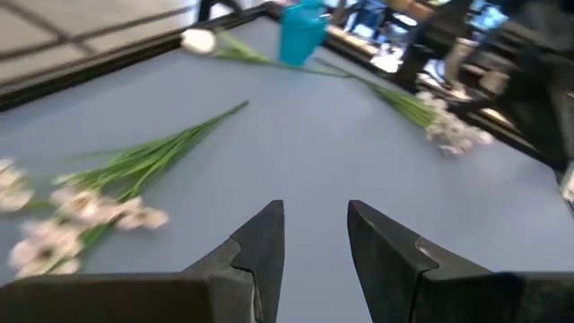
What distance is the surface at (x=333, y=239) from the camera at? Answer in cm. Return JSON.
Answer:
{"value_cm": 30.3}
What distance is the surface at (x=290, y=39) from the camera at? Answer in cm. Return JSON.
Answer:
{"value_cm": 51.7}
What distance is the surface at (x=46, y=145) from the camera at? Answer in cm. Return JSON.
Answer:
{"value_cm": 26.5}
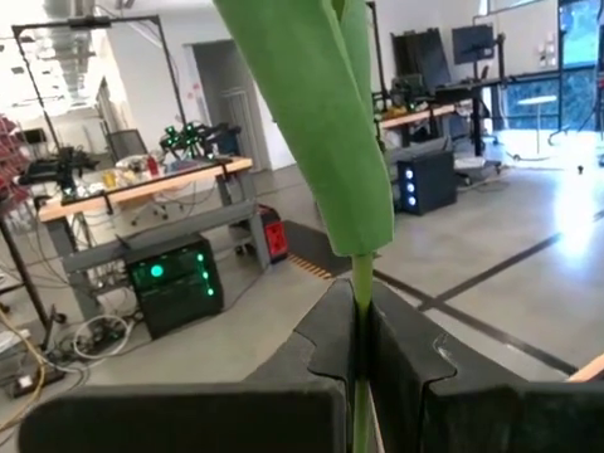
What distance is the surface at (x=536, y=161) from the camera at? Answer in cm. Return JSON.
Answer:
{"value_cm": 435.3}
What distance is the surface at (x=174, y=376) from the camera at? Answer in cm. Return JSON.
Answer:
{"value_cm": 208.5}
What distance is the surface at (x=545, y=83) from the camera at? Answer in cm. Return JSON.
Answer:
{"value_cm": 447.8}
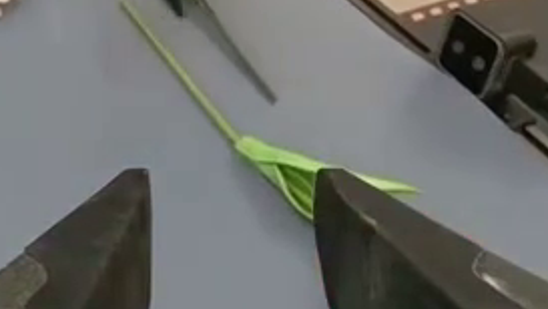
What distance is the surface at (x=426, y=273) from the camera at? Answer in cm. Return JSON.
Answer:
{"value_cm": 7.4}
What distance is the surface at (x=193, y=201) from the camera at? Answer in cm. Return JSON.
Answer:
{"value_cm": 36.2}
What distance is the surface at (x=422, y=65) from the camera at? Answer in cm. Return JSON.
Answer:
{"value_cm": 45.4}
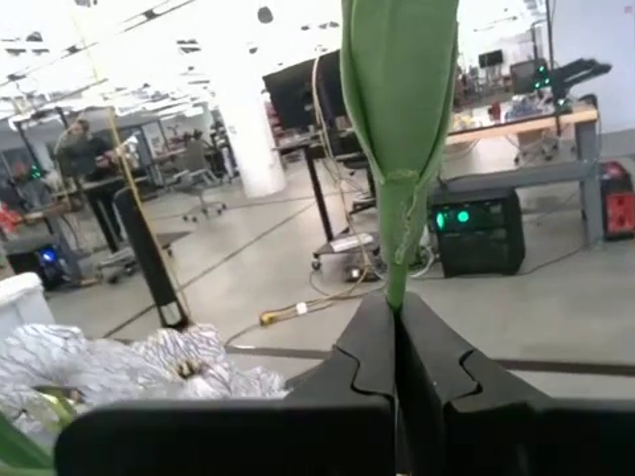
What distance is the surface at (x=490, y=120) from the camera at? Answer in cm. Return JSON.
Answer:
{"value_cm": 276.0}
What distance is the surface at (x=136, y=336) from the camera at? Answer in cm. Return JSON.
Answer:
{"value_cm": 311.9}
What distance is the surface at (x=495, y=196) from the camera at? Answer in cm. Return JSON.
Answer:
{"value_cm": 247.6}
